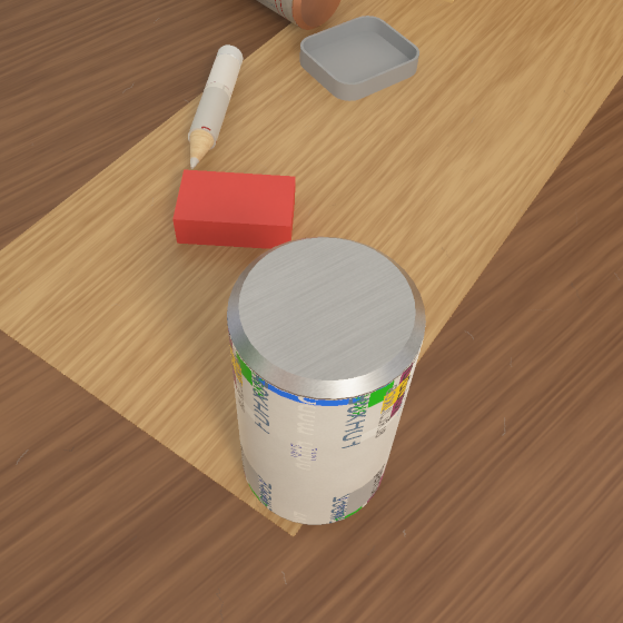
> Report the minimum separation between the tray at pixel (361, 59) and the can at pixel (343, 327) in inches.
9.1
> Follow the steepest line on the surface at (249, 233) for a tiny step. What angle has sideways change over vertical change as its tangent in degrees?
0
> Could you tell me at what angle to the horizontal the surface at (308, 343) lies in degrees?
0
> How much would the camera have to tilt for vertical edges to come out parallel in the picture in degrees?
54
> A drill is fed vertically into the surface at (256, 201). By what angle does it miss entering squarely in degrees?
0
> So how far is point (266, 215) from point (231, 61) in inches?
5.8
